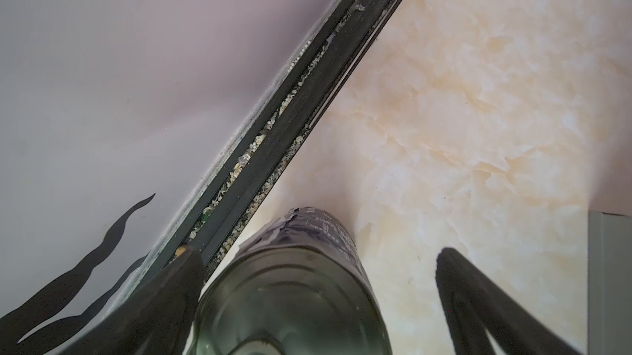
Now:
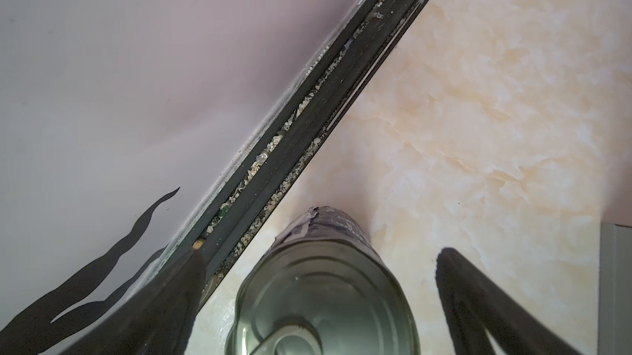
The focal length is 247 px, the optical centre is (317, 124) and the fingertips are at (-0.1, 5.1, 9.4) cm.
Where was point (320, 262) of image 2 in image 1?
[286, 271]
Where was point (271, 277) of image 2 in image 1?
[234, 290]
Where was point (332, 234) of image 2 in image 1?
[300, 240]
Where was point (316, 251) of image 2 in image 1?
[282, 259]
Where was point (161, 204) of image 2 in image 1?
[134, 212]
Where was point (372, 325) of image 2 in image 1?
[342, 337]
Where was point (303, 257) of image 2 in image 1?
[268, 266]
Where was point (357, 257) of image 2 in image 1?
[326, 264]
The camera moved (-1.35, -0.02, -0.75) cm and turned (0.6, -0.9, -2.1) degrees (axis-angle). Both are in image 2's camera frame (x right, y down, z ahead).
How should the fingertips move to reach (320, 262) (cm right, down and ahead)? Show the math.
Match in image 1: (286, 271)
Lens distortion: small
With the camera's turn undone = (286, 271) rotated by (-0.6, 0.9, 2.1) degrees = (284, 273)
Shift in x = 284 - 320 = -36 px
Pixels from centre = 284 - 317 = -33 px
Depth = (focal length * move right - pixels from centre * move ahead) / shift = (247 * (-1.35) - (-33) * (-0.75)) / (-36) = (-333.45 - 24.75) / (-36) = -358.2 / (-36) = 9.9 cm
Right of the camera ~ 0.1 cm
Down from the camera ~ 5.2 cm
From the fingertips = (right, down, depth) - fingertips = (0.1, 5.2, 9.9) - (-0.1, 5.1, 9.4) = (0.2, 0.1, 0.5) cm
Would the fingertips close on that exact spot? yes
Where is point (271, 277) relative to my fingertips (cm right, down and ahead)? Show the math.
Match in image 1: (234, 290)
Lens distortion: small
With the camera's turn undone = (234, 290) rotated by (-0.6, 0.9, 2.1) degrees = (232, 290)
Shift in x = 232 - 271 = -39 px
Pixels from centre = 232 - 317 = -85 px
Depth = (focal length * move right - pixels from centre * move ahead) / shift = (247 * (-1.35) - (-85) * (-0.75)) / (-39) = (-333.45 - 63.75) / (-39) = -397.2 / (-39) = 10.2 cm
Right of the camera ~ -1.9 cm
Down from the camera ~ 6.0 cm
From the fingertips = (right, down, depth) - fingertips = (-1.9, 6.0, 10.2) - (-0.1, 5.1, 9.4) = (-1.8, 0.9, 0.8) cm
Would the fingertips close on that exact spot? maybe
